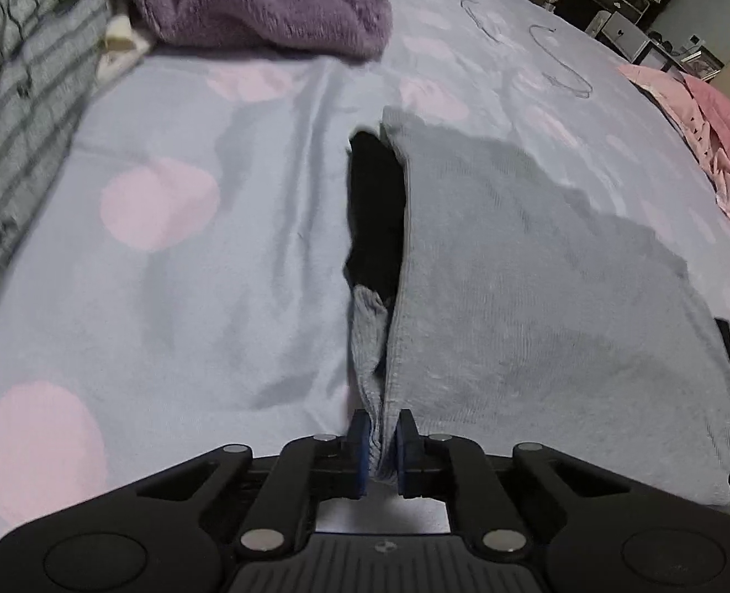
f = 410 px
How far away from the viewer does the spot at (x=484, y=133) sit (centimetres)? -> Around 36.0 cm.
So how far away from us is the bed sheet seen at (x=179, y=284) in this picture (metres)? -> Around 0.188 m.
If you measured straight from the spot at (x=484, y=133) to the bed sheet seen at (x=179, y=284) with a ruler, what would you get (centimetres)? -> Around 30.3 cm.
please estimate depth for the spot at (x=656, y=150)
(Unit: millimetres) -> Around 624 mm.
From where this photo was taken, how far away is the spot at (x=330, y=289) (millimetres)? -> Around 213 mm.
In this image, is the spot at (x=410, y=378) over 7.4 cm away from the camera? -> Yes.
